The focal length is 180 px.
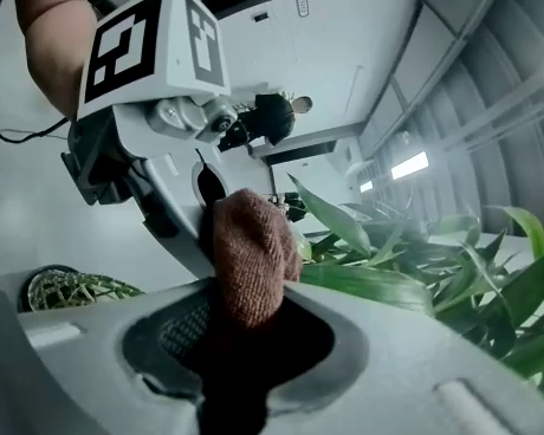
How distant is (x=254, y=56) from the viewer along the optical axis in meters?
1.652

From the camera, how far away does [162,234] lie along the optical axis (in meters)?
0.091

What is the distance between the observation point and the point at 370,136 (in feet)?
11.470

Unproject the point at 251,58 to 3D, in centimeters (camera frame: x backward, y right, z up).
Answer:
(-167.6, -21.2, 196.9)

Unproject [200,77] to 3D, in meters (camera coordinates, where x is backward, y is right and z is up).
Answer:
(-0.069, -0.036, 0.071)

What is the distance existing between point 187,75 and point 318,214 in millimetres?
282

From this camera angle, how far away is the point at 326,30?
1.360m

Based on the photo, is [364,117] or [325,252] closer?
[325,252]

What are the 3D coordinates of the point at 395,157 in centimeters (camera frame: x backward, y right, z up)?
(-303.3, 244.4, 107.5)

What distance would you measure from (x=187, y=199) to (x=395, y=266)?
31.3 cm

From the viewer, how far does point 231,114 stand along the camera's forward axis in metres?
0.109

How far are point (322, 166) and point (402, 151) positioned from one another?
2.366 m

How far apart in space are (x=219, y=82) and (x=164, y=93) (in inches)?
1.98

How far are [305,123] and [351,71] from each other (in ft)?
5.554

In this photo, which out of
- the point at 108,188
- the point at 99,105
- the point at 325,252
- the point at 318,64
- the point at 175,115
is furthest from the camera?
the point at 318,64

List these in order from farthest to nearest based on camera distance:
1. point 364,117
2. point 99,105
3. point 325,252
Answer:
1. point 364,117
2. point 325,252
3. point 99,105

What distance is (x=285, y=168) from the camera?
5.263 meters

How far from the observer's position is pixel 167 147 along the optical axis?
0.270ft

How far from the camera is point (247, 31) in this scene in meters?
1.269

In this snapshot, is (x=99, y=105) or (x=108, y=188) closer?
(x=99, y=105)

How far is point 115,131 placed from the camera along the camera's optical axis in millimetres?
57

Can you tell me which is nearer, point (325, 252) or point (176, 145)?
point (176, 145)

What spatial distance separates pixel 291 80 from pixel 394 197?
310.0 cm
